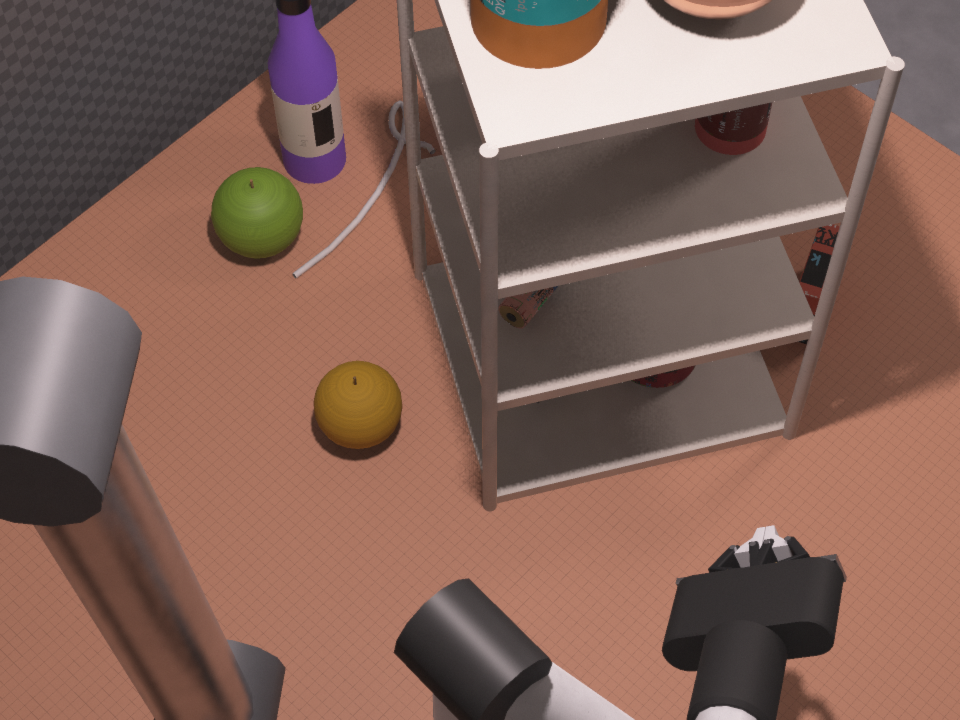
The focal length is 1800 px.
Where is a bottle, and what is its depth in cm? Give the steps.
Position in the image: (306, 96)
Edges: (272, 94), (338, 86)
Span in the image = sqrt((338 - 272)**2 + (94 - 86)**2) = 66 px
True span ~ 5.9 cm
Distance from the camera = focal length * true span / span in the image = 1800 * 5.9 / 66 = 160.9 cm
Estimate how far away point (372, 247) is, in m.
1.653
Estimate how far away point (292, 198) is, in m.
1.607
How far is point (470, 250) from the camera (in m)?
1.446
